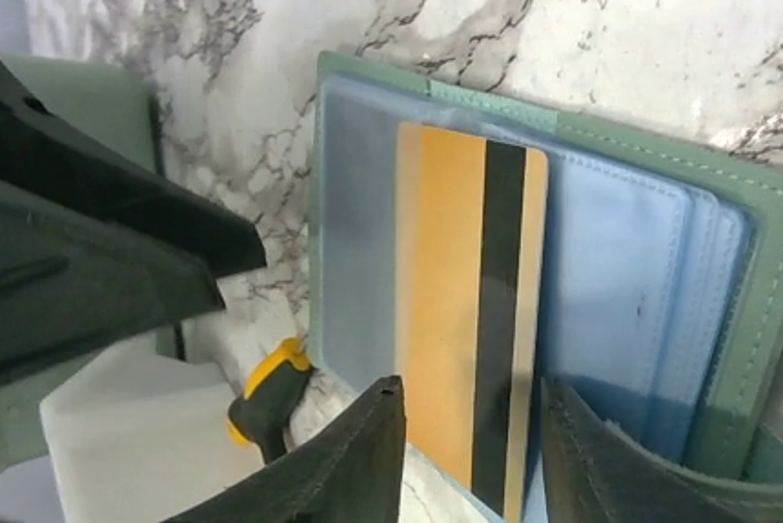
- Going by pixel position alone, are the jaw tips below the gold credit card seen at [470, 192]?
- yes
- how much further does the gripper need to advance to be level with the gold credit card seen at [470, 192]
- 3.8 centimeters
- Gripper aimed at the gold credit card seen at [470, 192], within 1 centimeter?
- no
